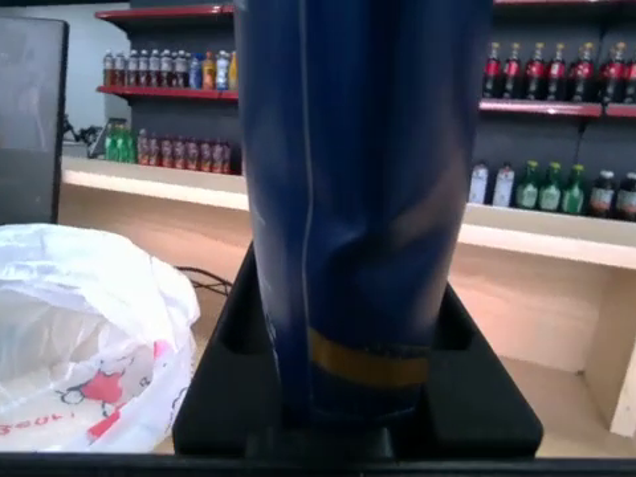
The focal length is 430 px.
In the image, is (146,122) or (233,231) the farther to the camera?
(146,122)

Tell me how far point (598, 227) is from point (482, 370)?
1.489 feet

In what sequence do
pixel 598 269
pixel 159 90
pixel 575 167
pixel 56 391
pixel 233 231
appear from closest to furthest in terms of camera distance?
pixel 56 391 < pixel 598 269 < pixel 233 231 < pixel 575 167 < pixel 159 90

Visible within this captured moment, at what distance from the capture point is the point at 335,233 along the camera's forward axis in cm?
5.2

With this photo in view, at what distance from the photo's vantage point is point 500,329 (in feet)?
1.744

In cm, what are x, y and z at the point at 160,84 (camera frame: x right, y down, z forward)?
(-72.0, -70.4, 193.3)

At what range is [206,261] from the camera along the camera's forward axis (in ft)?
2.206

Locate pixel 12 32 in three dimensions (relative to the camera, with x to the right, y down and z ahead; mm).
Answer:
(-416, -281, 564)

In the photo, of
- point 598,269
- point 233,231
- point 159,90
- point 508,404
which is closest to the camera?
point 508,404

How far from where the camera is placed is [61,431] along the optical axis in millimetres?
360

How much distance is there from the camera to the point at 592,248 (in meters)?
0.387

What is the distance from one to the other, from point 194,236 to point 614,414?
1.833 ft

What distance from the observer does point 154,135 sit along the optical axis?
6.603 ft

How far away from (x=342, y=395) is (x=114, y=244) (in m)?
0.412

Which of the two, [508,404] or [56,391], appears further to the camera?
[56,391]

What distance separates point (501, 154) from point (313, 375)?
195.0 cm

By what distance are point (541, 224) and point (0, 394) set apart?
55.4 cm

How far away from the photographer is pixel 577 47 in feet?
5.662

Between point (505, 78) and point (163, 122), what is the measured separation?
1572 mm

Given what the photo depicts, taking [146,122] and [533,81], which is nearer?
[533,81]

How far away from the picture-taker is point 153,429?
0.313 metres

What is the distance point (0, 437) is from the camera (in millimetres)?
346

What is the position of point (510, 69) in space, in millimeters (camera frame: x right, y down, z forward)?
(766, -676, 1754)
